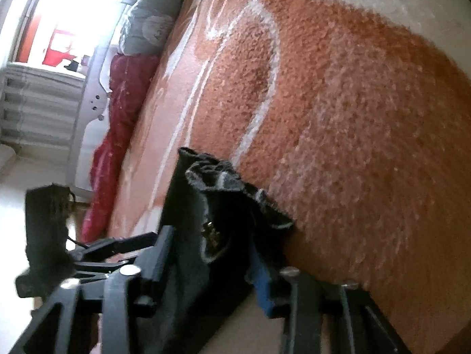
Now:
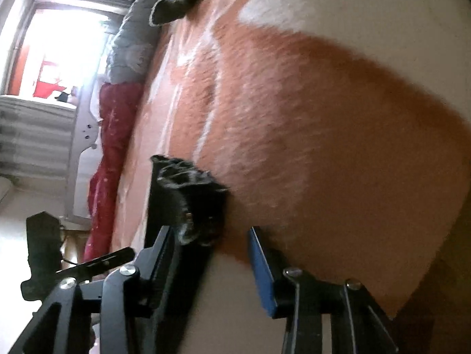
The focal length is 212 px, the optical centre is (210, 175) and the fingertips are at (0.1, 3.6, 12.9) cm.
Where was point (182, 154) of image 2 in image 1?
[213, 148]
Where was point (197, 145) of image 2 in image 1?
[240, 144]
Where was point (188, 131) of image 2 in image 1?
[223, 120]
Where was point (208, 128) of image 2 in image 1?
[259, 124]
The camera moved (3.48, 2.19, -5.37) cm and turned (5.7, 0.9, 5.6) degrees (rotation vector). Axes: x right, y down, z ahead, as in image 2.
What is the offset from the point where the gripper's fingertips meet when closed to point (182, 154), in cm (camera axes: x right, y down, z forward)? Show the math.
Match in image 1: (213, 148)
Lens distortion: small
Corrected for the turn = (213, 148) rotated by (-5.7, -0.9, -5.6) degrees = (208, 169)
Parallax in x = 208 - 182 = 26 px
Pixels from centre = 208 - 210 = -2 px
Depth = (focal length * move right - pixels from centre * move ahead) / parallax = (212 * 3.48 - (-2) * (-5.37)) / 26 = (737.76 - 10.74) / 26 = 727.02 / 26 = 28.0 cm
Right of the camera = (x - centre x) * depth / focal length = (182 - 210) * 28.0 / 212 = -3.7 cm
Down from the camera = (y - centre y) * depth / focal length = (154 - 175) * 28.0 / 212 = -2.8 cm
From the fingertips = (right, down, depth) - fingertips = (-3.7, -2.8, 28.0) - (0.1, 3.6, 12.9) = (-3.8, -6.4, 15.1) cm
Between the fingers? no
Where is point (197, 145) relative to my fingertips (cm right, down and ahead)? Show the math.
Match in image 1: (240, 144)
Lens distortion: small
Corrected for the turn = (240, 144) rotated by (-5.7, -0.9, -5.6) degrees = (234, 163)
Parallax in x = 234 - 197 = 37 px
Pixels from centre = 234 - 210 = 24 px
Depth = (focal length * move right - pixels from centre * move ahead) / parallax = (212 * 3.48 - 24 * (-5.37)) / 37 = (737.76 - (-128.88)) / 37 = 866.64 / 37 = 23.4 cm
Right of the camera = (x - centre x) * depth / focal length = (197 - 210) * 23.4 / 212 = -1.4 cm
Down from the camera = (y - centre y) * depth / focal length = (145 - 175) * 23.4 / 212 = -3.3 cm
From the fingertips = (right, down, depth) - fingertips = (-1.4, -3.3, 23.4) - (0.1, 3.6, 12.9) = (-1.5, -6.9, 10.5) cm
Between the fingers? no
